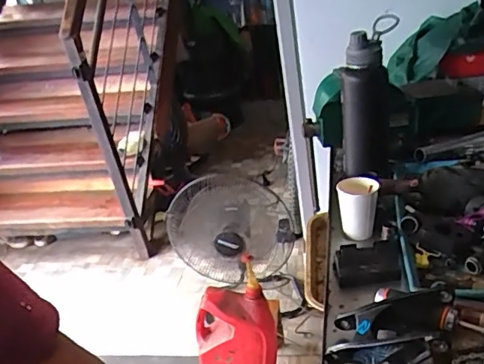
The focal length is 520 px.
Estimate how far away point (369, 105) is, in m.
0.99
